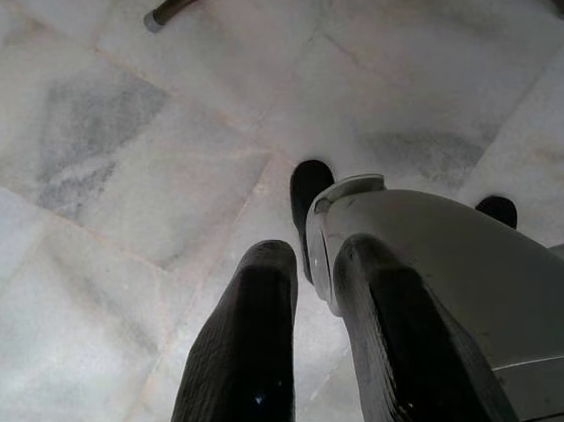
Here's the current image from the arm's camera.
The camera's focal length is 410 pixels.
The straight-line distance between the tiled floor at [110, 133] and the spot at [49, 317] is 12.2 inches.
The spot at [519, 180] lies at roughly 25.0 inches from the camera.
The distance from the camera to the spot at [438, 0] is 24.1 inches.
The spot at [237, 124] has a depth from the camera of 24.7 inches.
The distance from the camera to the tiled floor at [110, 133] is 24.8 inches.
